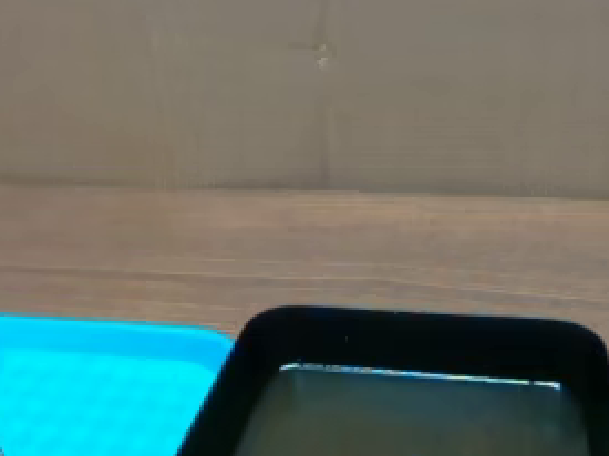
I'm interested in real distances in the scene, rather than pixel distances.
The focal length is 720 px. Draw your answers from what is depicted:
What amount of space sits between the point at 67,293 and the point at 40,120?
0.245 meters

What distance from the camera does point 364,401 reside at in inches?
14.89

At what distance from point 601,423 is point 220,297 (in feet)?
0.872

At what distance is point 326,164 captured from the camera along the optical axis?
0.645m

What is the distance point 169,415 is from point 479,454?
162 mm

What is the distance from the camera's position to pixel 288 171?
0.657 m

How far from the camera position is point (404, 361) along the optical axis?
392 mm

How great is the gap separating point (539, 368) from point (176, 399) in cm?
19.6

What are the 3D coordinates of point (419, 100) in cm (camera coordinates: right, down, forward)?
(9.7, -10.7, 59.7)

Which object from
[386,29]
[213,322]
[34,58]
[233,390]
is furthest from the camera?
[34,58]

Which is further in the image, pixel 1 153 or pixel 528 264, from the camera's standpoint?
pixel 1 153

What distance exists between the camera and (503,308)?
1.489 feet

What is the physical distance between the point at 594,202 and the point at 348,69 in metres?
0.235

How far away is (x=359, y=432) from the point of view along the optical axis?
0.358 meters

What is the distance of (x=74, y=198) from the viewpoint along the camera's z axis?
67.9cm

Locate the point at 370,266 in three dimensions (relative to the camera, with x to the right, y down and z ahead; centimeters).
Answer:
(4.9, 2.8, 52.0)

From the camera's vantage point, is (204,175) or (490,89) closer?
(490,89)

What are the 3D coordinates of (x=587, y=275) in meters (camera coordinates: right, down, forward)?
(0.195, 0.033, 0.482)

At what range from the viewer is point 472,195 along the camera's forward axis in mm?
617

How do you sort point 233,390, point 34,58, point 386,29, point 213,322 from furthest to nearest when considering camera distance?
point 34,58, point 386,29, point 213,322, point 233,390

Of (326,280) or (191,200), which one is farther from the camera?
(191,200)

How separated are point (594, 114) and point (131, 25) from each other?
39.8 cm

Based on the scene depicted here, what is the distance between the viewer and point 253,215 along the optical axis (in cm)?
61.2
